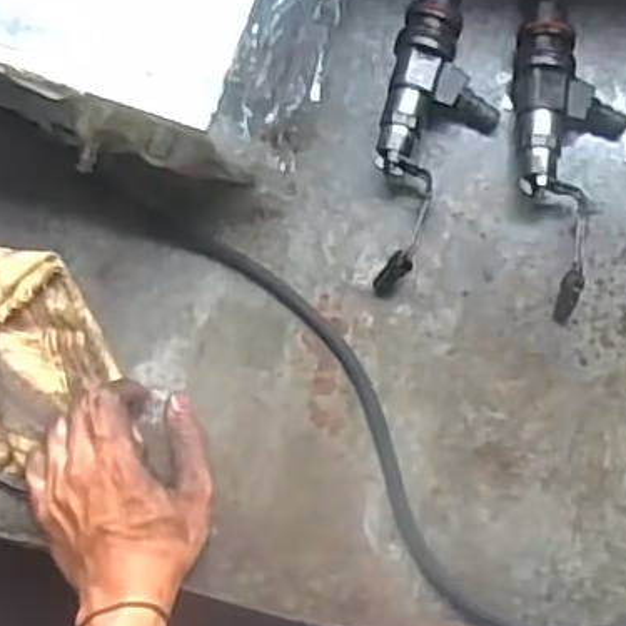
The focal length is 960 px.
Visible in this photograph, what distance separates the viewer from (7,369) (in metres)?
0.623

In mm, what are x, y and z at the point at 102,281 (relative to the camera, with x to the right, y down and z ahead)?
(-137, -20, 649)

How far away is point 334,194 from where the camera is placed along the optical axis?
0.631 metres

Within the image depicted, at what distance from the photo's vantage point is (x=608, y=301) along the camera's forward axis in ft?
1.968

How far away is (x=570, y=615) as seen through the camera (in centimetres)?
57.6

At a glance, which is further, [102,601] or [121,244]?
[121,244]

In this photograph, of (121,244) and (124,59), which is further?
(121,244)

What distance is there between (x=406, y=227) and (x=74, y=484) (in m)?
0.258

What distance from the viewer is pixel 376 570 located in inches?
23.36

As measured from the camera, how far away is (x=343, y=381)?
614 mm

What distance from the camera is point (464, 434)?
60.0 centimetres

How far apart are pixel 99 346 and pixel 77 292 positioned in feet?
0.131

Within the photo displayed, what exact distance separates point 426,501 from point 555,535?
3.22 inches

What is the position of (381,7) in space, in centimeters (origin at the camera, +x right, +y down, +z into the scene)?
(4.6, -19.9, 63.6)

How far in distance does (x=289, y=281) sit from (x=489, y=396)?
14.8 centimetres

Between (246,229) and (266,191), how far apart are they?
0.030 m

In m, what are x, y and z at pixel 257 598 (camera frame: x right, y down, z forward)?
(-0.034, 0.180, 0.606)

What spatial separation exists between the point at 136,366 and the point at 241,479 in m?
0.100

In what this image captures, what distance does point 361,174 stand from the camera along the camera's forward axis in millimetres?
631

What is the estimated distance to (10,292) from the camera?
2.071 ft

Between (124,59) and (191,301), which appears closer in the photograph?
(124,59)
